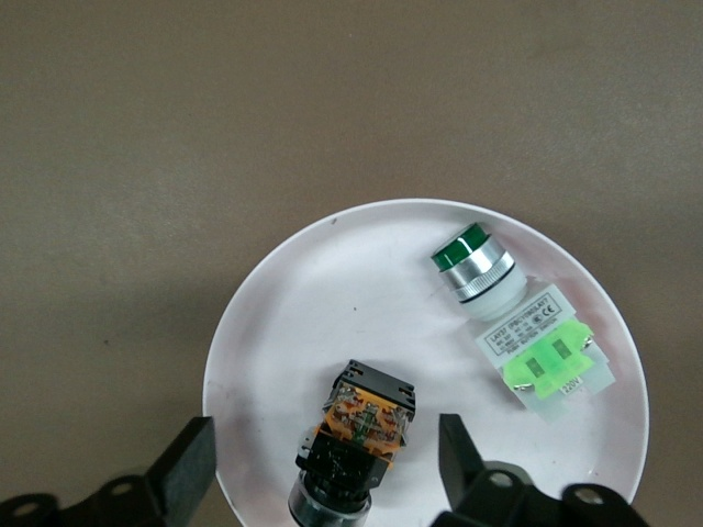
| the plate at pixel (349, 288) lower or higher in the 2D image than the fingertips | higher |
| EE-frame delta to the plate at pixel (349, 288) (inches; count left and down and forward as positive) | (+0, -2, +1) |
